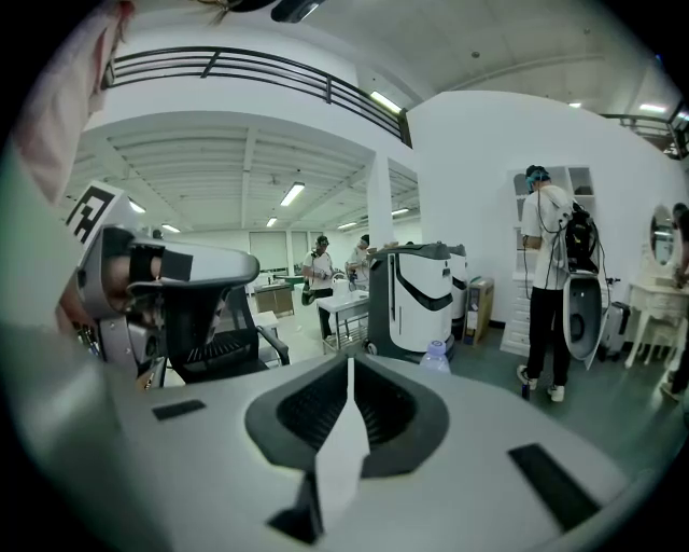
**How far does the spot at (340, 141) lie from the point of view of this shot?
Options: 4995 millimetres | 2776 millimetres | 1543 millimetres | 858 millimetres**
1543 millimetres

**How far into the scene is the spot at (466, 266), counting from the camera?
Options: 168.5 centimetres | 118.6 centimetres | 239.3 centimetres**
168.5 centimetres

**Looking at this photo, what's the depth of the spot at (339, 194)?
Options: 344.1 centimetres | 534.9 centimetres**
344.1 centimetres

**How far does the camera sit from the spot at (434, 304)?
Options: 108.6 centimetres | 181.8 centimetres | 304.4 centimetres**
108.6 centimetres

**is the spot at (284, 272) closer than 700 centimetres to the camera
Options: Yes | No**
Yes

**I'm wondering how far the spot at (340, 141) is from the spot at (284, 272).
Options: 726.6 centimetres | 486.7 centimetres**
486.7 centimetres

